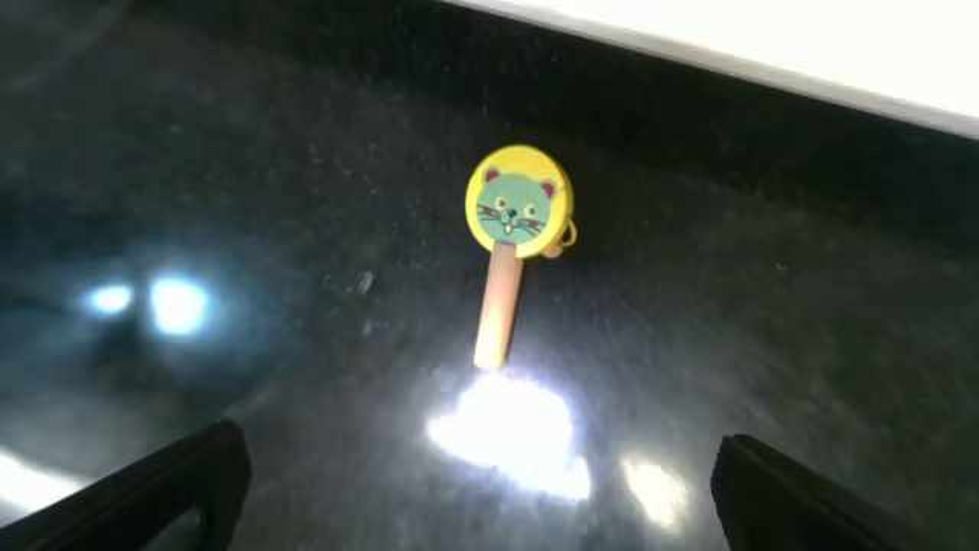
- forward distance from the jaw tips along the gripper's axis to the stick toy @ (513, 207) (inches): 5.1
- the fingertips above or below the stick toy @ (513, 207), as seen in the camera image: below
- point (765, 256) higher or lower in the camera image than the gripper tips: higher
